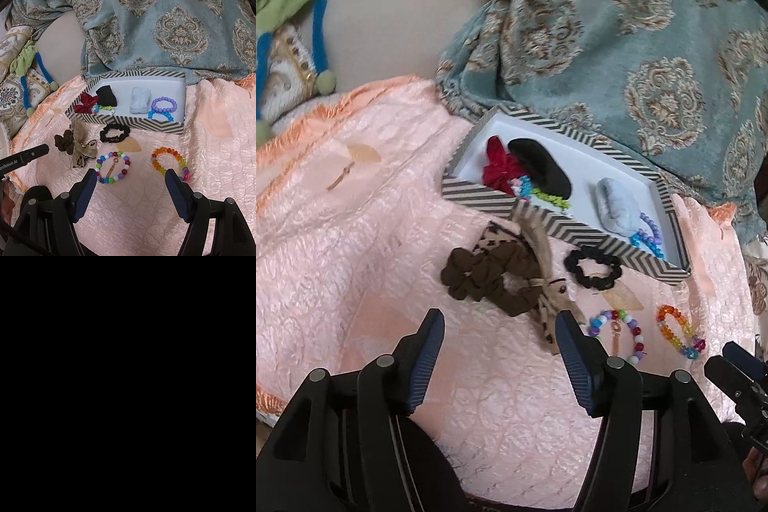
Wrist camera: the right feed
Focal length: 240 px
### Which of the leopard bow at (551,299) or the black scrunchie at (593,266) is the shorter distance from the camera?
Going with the leopard bow.

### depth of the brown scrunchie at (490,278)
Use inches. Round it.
7 inches, roughly.

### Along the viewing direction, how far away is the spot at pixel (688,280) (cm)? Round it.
Close to 27 centimeters.

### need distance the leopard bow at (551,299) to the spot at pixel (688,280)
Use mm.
~236 millimeters

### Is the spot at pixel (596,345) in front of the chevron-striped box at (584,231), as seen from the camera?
yes

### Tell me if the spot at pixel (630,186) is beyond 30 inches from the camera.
no

